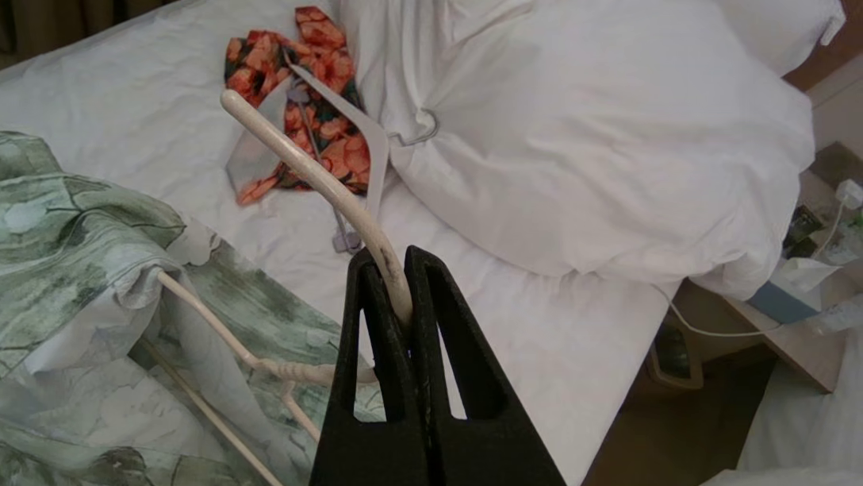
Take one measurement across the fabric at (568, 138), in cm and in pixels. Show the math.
True span ≈ 75.1 cm
Opposite edges: (384, 128), (812, 153)
Span in pixels = sqrt((812 - 384)^2 + (153 - 128)^2) = 429 px
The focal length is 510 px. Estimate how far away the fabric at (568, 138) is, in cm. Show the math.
Distance from the camera = focal length * true span / span in pixels = 510 * 75.1 / 429 = 89.3 cm
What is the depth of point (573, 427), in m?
0.878
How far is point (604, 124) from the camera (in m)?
0.802
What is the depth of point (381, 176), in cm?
91.5
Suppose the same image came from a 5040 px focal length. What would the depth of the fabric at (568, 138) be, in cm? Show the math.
Distance from the camera = focal length * true span / span in pixels = 5040 * 75.1 / 429 = 882.3 cm
